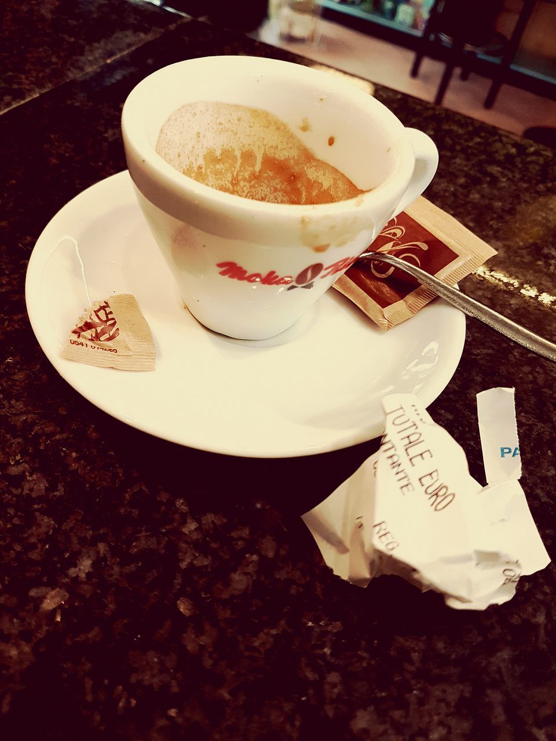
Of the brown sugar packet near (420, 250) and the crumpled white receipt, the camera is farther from the brown sugar packet.
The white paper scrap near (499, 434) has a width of 10 mm.
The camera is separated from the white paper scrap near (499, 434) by 200 mm.
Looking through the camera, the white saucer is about 203 mm away.
